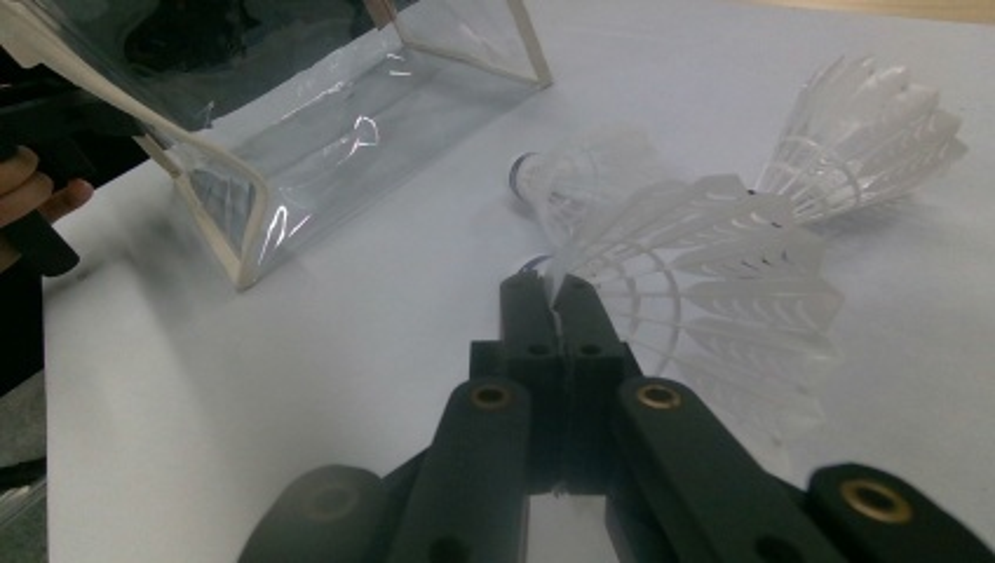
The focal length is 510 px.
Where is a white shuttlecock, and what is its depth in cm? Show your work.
Location: (869, 137)
Endpoints: (810, 81), (884, 198)
Size in pixels = √((884 - 810)² + (198 - 81)²) = 138 px
True size ≈ 5.3 cm
Depth = focal length × true size / size in pixels = 510 × 5.3 / 138 = 19.6 cm
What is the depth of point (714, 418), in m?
0.066
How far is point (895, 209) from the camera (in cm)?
20.4
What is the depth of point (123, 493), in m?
0.225
